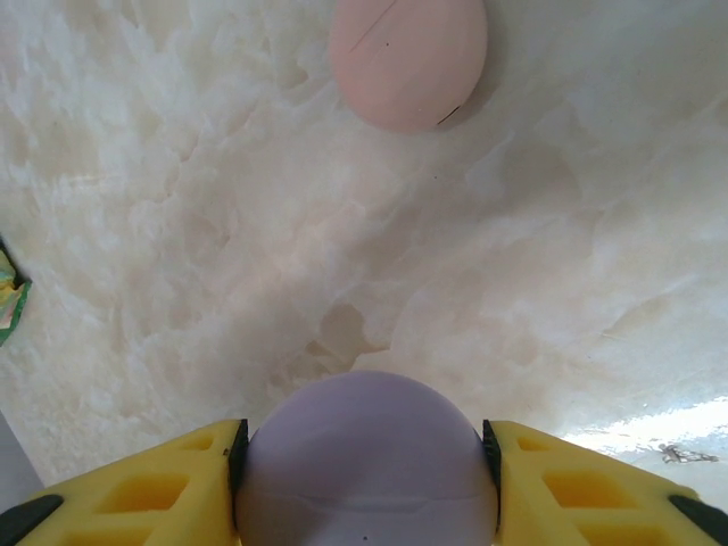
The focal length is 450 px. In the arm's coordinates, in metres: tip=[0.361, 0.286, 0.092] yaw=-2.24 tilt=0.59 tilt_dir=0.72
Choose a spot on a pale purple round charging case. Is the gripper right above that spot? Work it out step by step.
Pale purple round charging case: pixel (366, 472)
Spot straight below the gripper: (367, 446)
Gap right in the image ≈ 0.010 m
Gap up in the image ≈ 0.009 m (as if seen from straight overhead; perspective puts the point's pixel below the landing spot)
Image right, in the arm's axes = (cos(yaw), sin(yaw)) = (cos(-2.24), sin(-2.24)) = (-0.620, -0.784)
Image up, in the arm's axes = (-sin(yaw), cos(yaw)) = (0.784, -0.620)
Move = gap right * image right + gap up * image up = 0.010 * (-0.620, -0.784) + 0.009 * (0.784, -0.620) = (0.001, -0.013) m
Goal = tip + move = (0.361, 0.286) + (0.001, -0.013) = (0.362, 0.273) m
Length of the move = sqrt(0.001^2 + (-0.013)^2) = 0.013 m
Lined up (within 0.02 m)? 0.013 < 0.02, so yes
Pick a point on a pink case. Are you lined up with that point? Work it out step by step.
Pink case: pixel (406, 57)
Spot straight below the gripper: (367, 446)
Gap right in the image ≈ -0.025 m (as if seen from straight overhead; perspective puts the point's pixel right of the landing spot)
Gap up in the image ≈ 0.081 m
Image right, in the arm's axes = (cos(yaw), sin(yaw)) = (cos(-2.24), sin(-2.24)) = (-0.620, -0.784)
Image up, in the arm's axes = (-sin(yaw), cos(yaw)) = (0.784, -0.620)
Move = gap right * image right + gap up * image up = -0.025 * (-0.620, -0.784) + 0.081 * (0.784, -0.620) = (0.079, -0.031) m
Goal = tip + move = (0.361, 0.286) + (0.079, -0.031) = (0.440, 0.255) m
Length of the move = sqrt(0.079^2 + (-0.031)^2) = 0.085 m
Lined up (within 0.02 m)? 0.085 >= 0.02, so no
